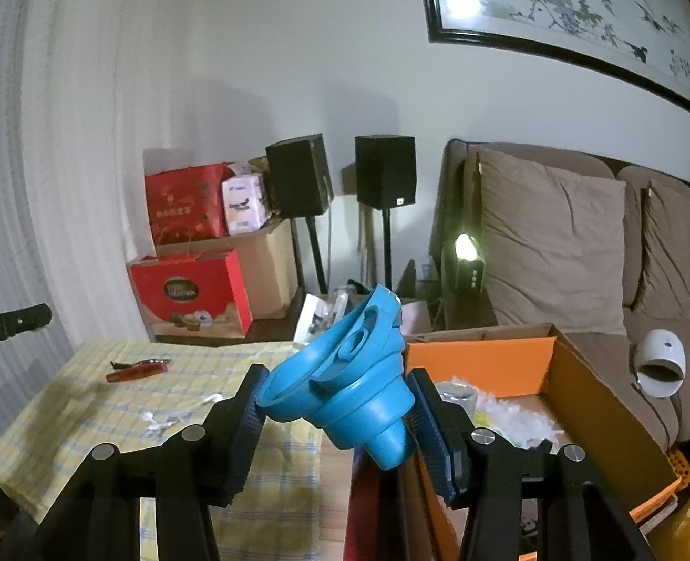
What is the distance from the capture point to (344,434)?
89 millimetres

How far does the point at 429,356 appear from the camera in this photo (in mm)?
402

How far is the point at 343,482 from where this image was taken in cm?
28.7

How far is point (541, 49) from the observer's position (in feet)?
2.64

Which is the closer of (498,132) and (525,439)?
(525,439)

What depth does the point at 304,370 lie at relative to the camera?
3.89 inches

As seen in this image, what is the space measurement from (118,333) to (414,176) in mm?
960

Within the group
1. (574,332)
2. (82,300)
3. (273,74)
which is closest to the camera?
(82,300)

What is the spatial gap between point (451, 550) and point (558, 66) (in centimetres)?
139.9

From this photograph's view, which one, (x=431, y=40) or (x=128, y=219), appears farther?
(x=431, y=40)

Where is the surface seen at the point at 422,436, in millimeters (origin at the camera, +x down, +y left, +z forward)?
(47, -24, 87)

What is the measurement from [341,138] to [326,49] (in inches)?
13.79

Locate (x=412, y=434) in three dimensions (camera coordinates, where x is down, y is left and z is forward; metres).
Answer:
(0.050, -0.022, 0.096)

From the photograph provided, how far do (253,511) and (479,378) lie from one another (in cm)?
33.2

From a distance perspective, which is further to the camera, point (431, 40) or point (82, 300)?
point (431, 40)

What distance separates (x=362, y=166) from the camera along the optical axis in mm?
967

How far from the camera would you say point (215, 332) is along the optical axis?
85.6 cm

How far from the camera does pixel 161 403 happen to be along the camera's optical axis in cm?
39.2

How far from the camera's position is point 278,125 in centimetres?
108.6

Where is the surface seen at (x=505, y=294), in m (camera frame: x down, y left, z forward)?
(0.036, -0.429, 0.790)

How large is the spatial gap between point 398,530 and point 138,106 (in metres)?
1.10

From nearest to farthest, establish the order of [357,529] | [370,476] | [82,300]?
[357,529]
[370,476]
[82,300]

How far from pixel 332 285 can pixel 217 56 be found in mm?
1058
